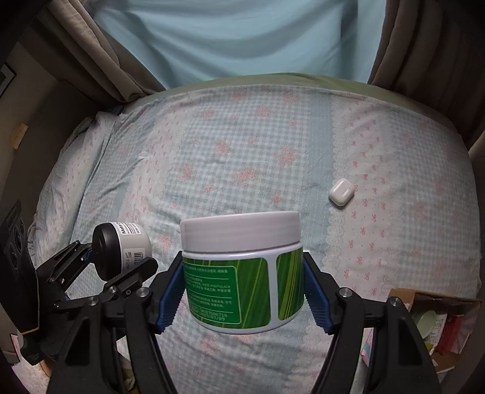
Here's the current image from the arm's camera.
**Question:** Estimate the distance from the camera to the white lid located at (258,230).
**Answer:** Approximately 2.9 inches.

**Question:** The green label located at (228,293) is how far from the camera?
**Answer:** Approximately 2.9 inches.

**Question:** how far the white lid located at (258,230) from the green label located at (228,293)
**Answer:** Approximately 1.2 inches.

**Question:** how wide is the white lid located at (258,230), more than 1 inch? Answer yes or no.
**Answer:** No.

